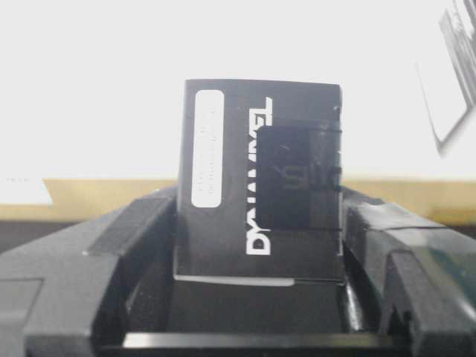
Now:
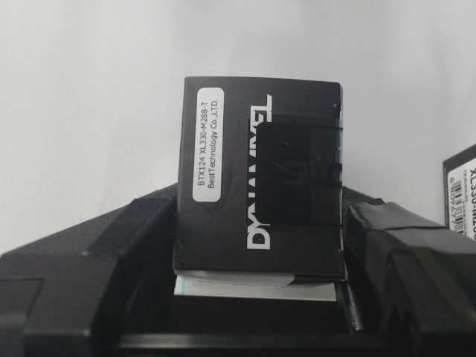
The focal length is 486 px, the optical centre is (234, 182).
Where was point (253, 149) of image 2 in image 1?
moved
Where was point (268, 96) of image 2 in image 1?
moved
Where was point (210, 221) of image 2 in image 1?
moved
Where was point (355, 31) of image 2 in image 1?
out of view
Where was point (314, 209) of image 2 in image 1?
moved
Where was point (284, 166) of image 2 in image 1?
moved
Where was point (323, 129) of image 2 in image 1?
moved
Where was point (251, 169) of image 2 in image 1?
moved
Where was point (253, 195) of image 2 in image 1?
moved
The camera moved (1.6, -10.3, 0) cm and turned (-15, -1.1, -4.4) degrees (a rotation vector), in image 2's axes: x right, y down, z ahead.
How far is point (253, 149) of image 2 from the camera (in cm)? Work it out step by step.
In image 1: it moved, so can't triangulate
Depth: about 13.1 cm
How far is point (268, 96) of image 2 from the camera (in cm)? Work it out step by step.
In image 1: it moved, so can't triangulate
Depth: about 13.5 cm
